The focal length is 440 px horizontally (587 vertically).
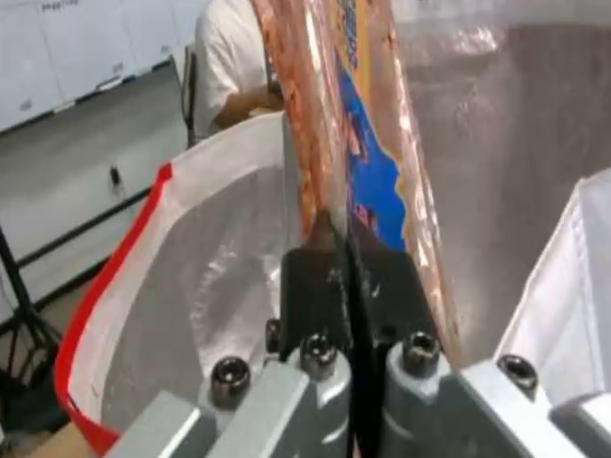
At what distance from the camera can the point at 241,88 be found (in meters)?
1.804

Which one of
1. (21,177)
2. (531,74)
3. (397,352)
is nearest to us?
(397,352)

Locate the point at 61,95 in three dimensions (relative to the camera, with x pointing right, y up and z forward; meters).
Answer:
(-1.330, 0.548, 2.398)

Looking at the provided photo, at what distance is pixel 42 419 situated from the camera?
1761mm

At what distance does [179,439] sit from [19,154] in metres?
2.873

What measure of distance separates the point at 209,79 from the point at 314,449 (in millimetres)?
1832

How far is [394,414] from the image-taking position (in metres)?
0.096

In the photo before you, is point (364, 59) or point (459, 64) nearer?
point (364, 59)

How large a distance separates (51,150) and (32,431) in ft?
4.382

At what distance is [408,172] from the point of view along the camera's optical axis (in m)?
0.170

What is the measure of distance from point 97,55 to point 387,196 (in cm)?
273.9

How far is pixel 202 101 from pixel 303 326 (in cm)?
188.2

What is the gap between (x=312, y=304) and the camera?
0.365ft

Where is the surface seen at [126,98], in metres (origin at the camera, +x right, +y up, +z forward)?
(-1.153, 0.632, 2.838)

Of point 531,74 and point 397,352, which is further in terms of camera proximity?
point 531,74

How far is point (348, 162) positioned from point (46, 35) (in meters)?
2.670

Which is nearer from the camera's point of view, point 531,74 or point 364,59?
point 364,59

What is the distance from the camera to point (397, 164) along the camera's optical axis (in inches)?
6.50

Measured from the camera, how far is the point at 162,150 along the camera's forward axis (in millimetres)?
3075

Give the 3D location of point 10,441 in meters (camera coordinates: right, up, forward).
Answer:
(-1.113, -0.602, 1.625)

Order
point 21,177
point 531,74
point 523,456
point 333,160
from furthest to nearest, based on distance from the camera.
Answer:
point 21,177 → point 531,74 → point 333,160 → point 523,456

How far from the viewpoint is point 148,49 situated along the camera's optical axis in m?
2.723

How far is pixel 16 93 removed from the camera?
7.349 ft
